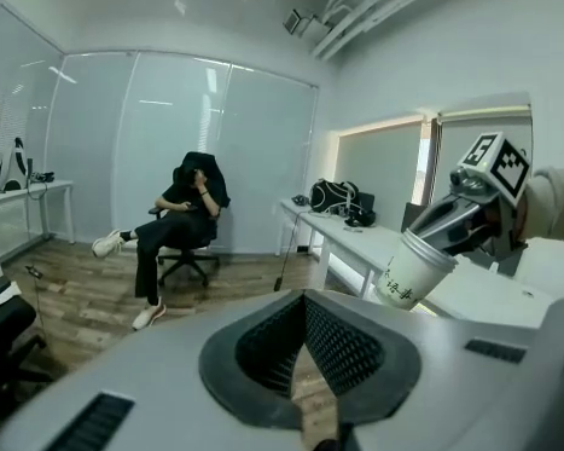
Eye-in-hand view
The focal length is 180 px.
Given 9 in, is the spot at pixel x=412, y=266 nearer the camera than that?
yes

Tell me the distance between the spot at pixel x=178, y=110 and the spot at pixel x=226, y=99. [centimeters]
55.4 cm

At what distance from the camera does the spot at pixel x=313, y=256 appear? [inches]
100.0 in

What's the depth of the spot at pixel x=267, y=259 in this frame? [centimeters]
230.6 cm

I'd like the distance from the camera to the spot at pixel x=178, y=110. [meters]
1.644 m

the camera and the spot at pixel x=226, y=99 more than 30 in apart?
yes

